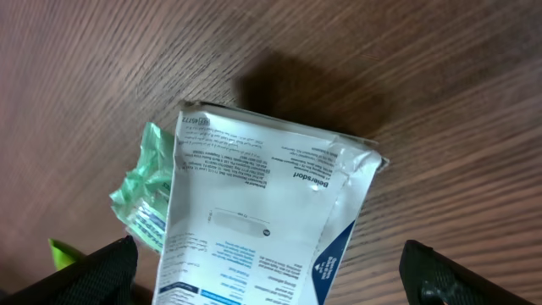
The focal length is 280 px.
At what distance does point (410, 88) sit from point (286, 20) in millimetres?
56

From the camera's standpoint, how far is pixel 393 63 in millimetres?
106

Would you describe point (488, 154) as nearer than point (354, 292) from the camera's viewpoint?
Yes

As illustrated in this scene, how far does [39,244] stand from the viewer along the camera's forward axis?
0.30m

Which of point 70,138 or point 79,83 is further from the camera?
point 70,138

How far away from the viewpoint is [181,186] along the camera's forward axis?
0.11 meters

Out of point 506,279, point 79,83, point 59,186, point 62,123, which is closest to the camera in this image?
point 506,279

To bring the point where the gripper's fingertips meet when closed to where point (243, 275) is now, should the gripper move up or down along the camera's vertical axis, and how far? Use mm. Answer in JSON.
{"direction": "down", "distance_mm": 19}

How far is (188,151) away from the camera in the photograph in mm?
106

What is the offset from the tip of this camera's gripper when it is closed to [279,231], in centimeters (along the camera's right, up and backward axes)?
(0.5, 0.2, -1.8)

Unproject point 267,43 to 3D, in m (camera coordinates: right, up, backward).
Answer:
(-0.001, 0.046, -0.117)

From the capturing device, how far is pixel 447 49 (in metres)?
0.10

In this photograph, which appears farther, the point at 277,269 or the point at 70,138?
the point at 70,138

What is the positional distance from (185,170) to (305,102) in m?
0.06

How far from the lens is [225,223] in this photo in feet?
0.37

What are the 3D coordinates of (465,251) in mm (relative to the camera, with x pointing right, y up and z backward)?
(100, -50, -138)

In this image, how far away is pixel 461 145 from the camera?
11.3 centimetres

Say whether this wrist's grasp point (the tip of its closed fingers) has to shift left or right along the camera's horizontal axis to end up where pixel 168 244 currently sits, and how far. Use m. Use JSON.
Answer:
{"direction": "left", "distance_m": 0.043}

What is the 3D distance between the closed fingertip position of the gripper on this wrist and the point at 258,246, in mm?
22

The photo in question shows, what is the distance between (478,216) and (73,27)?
0.734 feet

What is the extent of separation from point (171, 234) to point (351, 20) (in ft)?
0.37

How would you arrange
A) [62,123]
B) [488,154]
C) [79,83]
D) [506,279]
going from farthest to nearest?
1. [62,123]
2. [79,83]
3. [506,279]
4. [488,154]

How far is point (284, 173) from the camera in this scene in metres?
0.11

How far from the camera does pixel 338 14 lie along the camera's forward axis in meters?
0.10

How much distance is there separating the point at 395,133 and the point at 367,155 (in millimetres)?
26

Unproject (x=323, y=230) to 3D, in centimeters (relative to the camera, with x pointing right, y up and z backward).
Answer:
(2.3, -3.2, -11.2)

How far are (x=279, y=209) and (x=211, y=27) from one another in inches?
3.33
